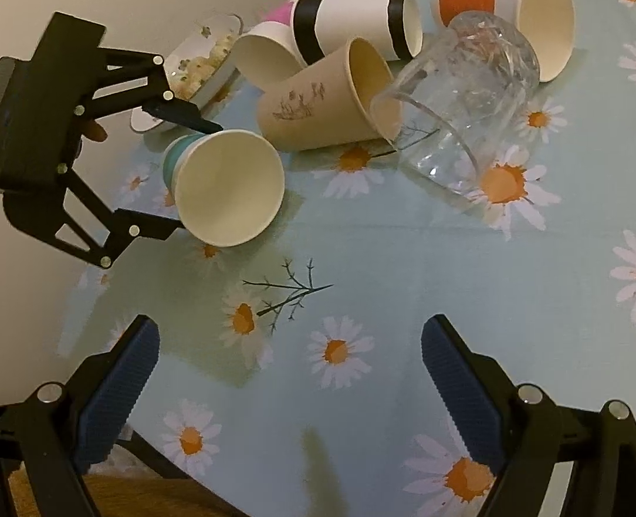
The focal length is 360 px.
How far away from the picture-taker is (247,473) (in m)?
0.195

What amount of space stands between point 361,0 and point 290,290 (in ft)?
0.715

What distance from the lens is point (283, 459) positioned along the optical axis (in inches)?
7.45

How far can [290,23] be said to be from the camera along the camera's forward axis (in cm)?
24.2

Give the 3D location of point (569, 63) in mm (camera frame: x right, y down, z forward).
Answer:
(181, -128, 177)

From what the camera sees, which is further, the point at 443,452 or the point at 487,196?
the point at 487,196

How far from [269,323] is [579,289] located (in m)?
0.185

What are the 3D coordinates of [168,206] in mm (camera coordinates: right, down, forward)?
(-153, -52, 346)

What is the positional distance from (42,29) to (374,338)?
32.06 inches

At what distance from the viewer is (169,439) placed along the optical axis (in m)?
0.234

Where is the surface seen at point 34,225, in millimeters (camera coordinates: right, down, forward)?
(-171, -16, 169)

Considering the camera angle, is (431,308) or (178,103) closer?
(431,308)

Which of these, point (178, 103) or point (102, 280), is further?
point (102, 280)

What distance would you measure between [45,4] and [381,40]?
73.7 centimetres

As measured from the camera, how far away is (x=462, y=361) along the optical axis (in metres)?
0.091

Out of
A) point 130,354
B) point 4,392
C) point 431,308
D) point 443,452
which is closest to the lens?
point 130,354

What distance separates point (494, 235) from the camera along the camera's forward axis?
0.178 meters

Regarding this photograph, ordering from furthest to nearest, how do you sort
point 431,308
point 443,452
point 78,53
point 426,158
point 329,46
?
1. point 329,46
2. point 426,158
3. point 431,308
4. point 443,452
5. point 78,53

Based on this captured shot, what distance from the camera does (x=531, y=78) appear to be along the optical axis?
6.10 inches

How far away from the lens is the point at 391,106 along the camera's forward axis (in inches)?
8.10

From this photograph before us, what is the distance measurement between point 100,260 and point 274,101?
158 millimetres

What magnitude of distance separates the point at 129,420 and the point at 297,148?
0.270 metres

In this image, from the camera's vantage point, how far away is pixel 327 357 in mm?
202
